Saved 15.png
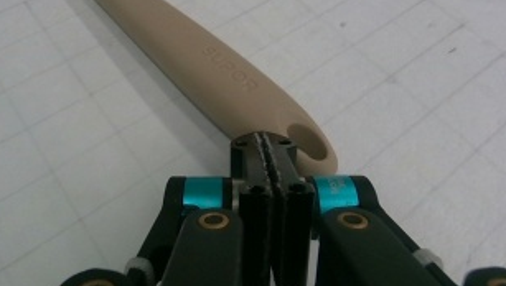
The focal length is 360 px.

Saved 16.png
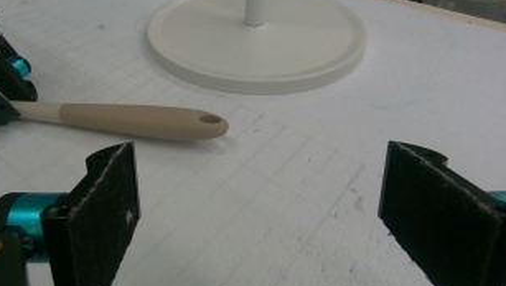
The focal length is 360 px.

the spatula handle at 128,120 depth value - 23.0 cm
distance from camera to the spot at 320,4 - 38.3 cm
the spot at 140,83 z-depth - 28.7 cm
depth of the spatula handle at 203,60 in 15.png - 10.9 cm
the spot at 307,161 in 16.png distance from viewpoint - 22.9 cm
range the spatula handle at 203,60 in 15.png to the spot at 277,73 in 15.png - 3.6 cm
